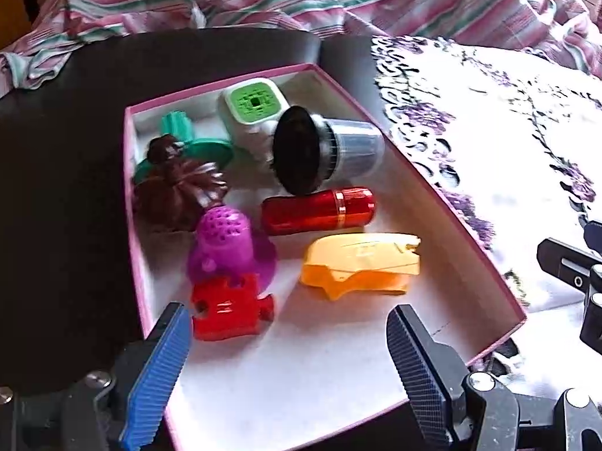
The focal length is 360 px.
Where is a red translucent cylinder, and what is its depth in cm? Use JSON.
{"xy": [347, 207], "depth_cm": 22.2}
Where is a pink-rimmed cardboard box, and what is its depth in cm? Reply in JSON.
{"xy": [247, 400], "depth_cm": 16.7}
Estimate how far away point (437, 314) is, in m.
0.196
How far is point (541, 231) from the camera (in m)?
0.242
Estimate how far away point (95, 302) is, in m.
0.210
